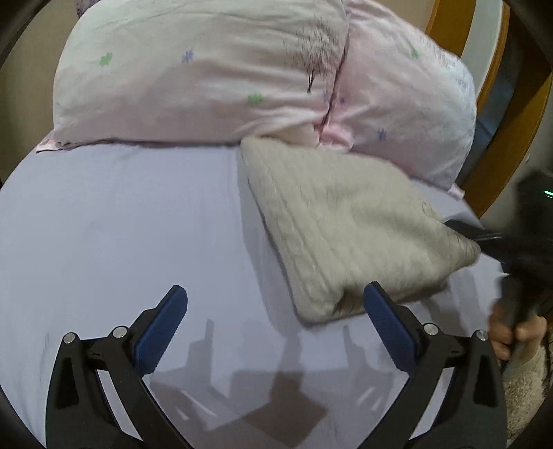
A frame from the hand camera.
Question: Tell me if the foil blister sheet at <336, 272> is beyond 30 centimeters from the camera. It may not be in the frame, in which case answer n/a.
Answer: n/a

